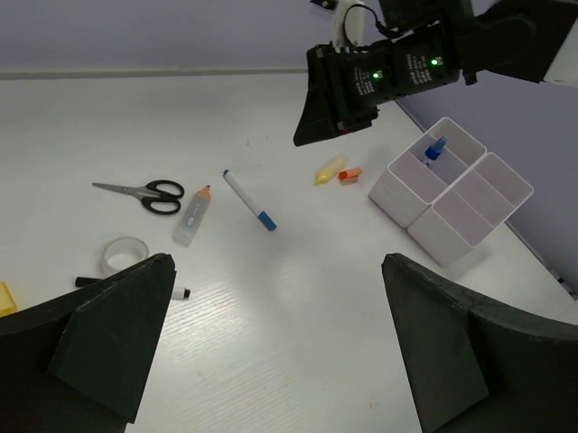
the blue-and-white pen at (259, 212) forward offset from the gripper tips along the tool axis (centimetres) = 25.7
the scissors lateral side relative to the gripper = left
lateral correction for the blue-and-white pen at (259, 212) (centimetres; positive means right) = -4.0
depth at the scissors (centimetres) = 47.8
